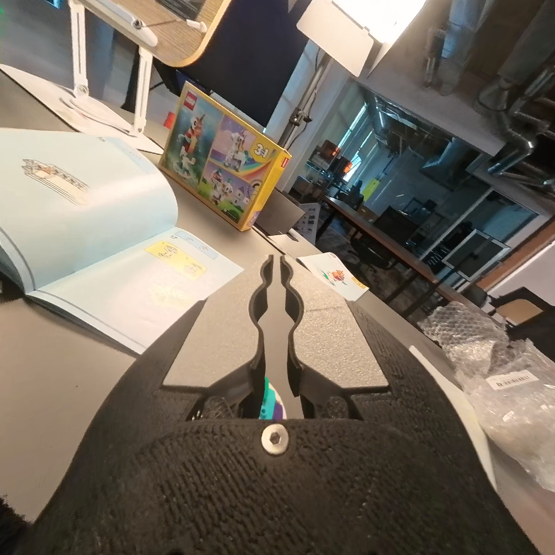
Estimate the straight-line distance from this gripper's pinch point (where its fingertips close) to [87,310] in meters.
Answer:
0.132

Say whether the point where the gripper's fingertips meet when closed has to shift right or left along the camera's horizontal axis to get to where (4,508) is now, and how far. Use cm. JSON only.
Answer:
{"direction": "left", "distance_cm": 10.0}

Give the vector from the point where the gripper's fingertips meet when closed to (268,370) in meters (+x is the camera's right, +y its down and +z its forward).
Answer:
(-0.007, 0.094, 0.049)

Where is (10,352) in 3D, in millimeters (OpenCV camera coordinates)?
(-138, 39, 120)

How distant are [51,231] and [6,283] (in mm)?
40

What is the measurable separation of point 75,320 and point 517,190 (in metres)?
6.525

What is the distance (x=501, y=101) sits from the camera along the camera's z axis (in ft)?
10.590

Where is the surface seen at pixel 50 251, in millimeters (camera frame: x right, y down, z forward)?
(-149, -17, 153)

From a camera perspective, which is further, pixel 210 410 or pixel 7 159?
pixel 7 159

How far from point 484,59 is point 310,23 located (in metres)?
4.381

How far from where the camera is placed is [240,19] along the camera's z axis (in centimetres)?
137.0

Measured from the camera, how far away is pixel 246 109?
1811 mm

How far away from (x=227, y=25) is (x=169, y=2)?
1459 millimetres

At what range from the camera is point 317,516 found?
0.040 m

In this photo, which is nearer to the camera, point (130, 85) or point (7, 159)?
point (7, 159)

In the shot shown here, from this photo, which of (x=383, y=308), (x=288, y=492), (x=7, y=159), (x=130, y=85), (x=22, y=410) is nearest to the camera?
(x=288, y=492)

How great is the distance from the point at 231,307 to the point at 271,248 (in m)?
0.331

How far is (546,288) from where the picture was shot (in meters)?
4.993

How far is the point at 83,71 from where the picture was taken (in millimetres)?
444

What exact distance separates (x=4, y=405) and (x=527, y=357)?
1.831ft

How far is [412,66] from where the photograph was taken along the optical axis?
12.696 feet

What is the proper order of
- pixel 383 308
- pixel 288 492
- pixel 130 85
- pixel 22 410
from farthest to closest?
pixel 130 85
pixel 383 308
pixel 22 410
pixel 288 492

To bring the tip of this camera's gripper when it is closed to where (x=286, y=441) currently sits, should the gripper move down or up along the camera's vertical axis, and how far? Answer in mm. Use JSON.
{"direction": "down", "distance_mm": 49}

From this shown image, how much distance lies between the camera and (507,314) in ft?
6.430

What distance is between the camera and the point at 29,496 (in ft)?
0.299

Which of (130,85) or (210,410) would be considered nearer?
(210,410)

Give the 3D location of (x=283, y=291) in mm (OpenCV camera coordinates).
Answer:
(8, 19, 319)
